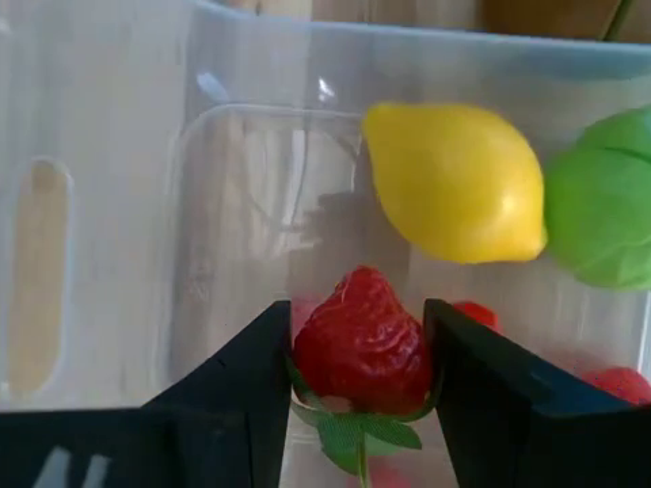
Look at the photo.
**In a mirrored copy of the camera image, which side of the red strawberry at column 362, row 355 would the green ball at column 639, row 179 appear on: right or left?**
Left.

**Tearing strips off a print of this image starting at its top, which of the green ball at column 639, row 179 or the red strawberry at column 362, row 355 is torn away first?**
The green ball.

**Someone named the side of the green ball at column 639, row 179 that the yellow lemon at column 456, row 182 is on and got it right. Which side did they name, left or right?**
Left.

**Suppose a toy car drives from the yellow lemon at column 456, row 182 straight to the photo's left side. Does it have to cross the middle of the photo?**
Yes.

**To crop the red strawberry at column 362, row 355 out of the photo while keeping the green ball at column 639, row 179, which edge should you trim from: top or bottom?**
Bottom.

